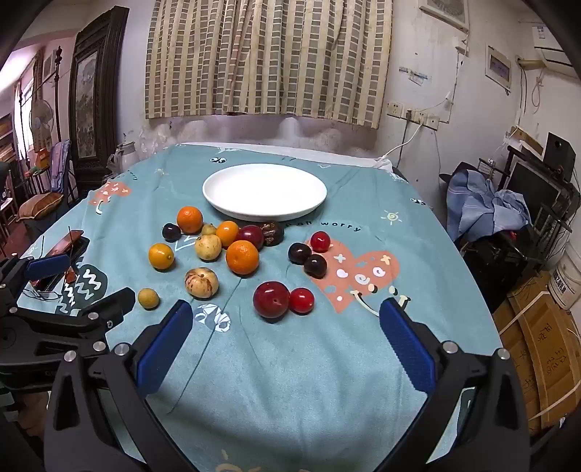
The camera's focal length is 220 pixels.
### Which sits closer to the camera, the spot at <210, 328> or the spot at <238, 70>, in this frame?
spot at <210, 328>

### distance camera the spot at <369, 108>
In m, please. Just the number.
0.942

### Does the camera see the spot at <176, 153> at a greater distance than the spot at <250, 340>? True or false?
true

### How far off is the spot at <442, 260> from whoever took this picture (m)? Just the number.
0.328

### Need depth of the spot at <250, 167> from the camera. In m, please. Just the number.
0.538

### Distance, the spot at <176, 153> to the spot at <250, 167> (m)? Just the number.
0.366

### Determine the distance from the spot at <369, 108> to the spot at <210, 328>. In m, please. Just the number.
1.155

